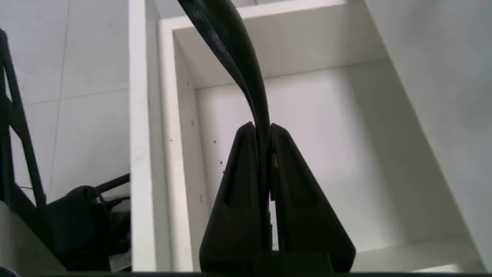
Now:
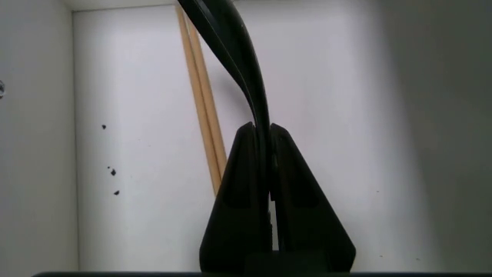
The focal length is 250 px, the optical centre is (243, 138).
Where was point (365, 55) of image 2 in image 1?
[336, 99]
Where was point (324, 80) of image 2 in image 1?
[316, 113]
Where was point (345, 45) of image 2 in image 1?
[325, 94]
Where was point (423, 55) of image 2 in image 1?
[368, 96]
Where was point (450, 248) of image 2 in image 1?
[391, 194]
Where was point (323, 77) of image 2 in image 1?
[315, 112]
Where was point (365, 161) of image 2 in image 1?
[341, 152]
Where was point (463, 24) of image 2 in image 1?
[389, 79]
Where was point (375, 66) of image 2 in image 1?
[342, 104]
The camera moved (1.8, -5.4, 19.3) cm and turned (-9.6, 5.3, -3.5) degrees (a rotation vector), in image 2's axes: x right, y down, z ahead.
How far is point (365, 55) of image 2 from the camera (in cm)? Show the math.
Match in image 1: (336, 99)
Lens distortion: small
Corrected for the turn = (336, 99) rotated by (9.6, -5.3, 3.5) degrees = (317, 62)
Parallax in x = 317 - 365 = -48 px
Pixels from centre = 317 - 243 = 74 px
Depth = (focal length * move right - pixels from centre * move ahead) / parallax = (250 * 1.8 - 74 * 19.3) / (-48) = (450 - 1428.2) / (-48) = -978.2 / (-48) = 20.4 cm
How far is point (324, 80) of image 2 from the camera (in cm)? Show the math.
Match in image 1: (316, 113)
Lens distortion: small
Corrected for the turn = (316, 113) rotated by (9.6, -5.3, 3.5) degrees = (296, 75)
Parallax in x = 296 - 324 = -28 px
Pixels from centre = 296 - 243 = 53 px
Depth = (focal length * move right - pixels from centre * move ahead) / parallax = (250 * 1.8 - 53 * 19.3) / (-28) = (450 - 1022.9) / (-28) = -572.9 / (-28) = 20.5 cm
